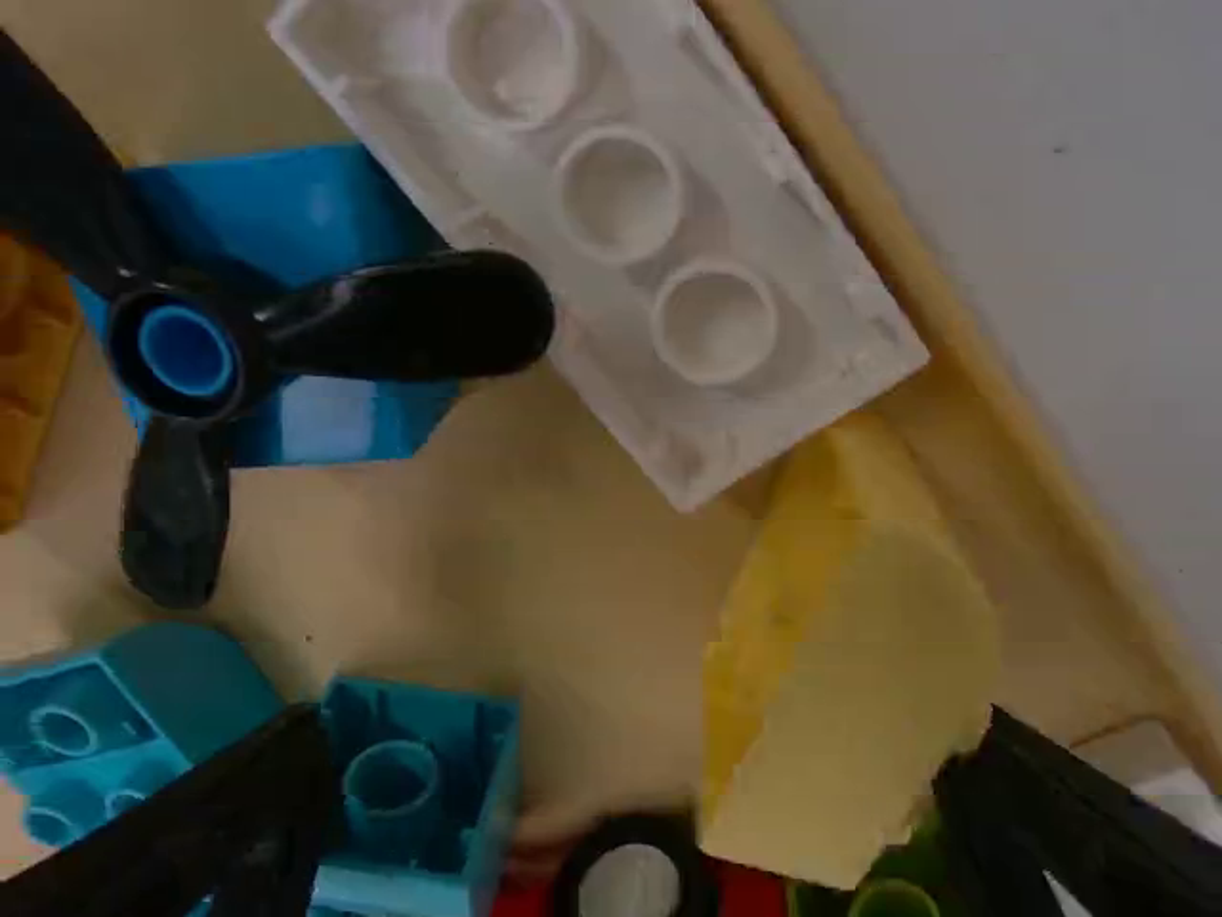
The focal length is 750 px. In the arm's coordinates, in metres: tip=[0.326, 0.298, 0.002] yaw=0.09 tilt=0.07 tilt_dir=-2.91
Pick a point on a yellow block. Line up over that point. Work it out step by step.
Yellow block: pixel (850, 663)
Spot straight below the gripper: (640, 630)
Gap right in the picture ≈ 0.022 m
Gap up in the picture ≈ 0.023 m (measured parallel to the ground, though from here the point appears below the landing spot)
Picture right, in the arm's axes = (cos(yaw), sin(yaw)) = (cos(0.09), sin(0.09)) = (0.996, 0.090)
Picture up, in the arm's axes = (-sin(yaw), cos(yaw)) = (-0.090, 0.996)
Move = gap right × picture right + gap up × picture up = 0.022 × (0.996, 0.090) + 0.023 × (-0.090, 0.996) = (0.020, 0.025) m
Target = tip + move = (0.326, 0.298) + (0.020, 0.025) = (0.346, 0.323) m
Length of the move = √(0.020² + 0.025²) = 0.032 m
Lined up before the move (within 0.02 m)? 0.032 ≥ 0.02, so no
